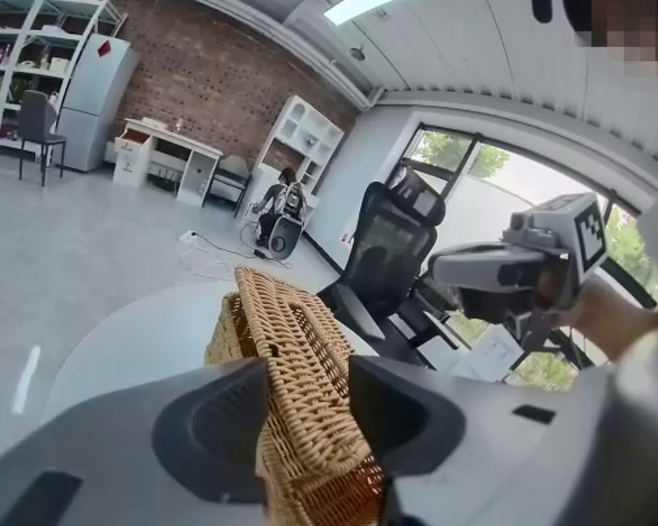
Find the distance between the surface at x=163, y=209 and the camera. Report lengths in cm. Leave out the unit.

163.7

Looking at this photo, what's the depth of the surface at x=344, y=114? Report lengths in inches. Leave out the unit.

115.4

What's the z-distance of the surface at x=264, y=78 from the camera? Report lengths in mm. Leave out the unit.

2054

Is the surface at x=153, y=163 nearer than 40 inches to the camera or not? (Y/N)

N

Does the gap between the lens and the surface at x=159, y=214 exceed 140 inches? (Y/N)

N

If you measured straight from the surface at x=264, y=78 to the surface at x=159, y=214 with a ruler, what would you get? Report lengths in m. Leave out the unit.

2.340

